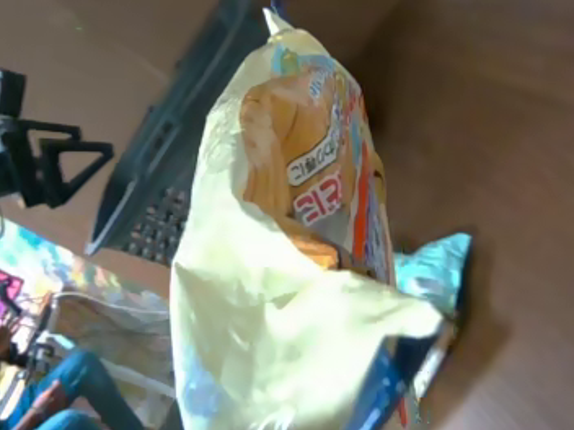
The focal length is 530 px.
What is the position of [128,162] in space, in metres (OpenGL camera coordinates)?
(-0.283, 0.094, -0.918)

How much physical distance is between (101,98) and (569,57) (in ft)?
2.414

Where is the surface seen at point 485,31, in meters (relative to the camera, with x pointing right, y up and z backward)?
(0.263, 0.246, -0.721)

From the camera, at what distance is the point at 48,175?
1.619 feet

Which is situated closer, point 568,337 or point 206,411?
point 206,411

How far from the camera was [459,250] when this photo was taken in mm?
544

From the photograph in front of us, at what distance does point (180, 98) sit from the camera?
2.944ft

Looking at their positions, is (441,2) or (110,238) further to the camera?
(441,2)

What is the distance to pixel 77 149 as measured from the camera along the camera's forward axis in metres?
0.511

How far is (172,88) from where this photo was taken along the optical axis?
889 mm

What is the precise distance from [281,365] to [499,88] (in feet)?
2.119

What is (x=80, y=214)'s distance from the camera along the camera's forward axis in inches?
36.70

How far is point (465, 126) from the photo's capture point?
661mm

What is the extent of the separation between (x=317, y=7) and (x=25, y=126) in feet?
2.084

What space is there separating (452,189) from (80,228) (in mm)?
651

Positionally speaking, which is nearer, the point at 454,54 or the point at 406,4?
the point at 454,54

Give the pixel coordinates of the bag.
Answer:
[278, 277]

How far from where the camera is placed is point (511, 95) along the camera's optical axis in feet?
2.035
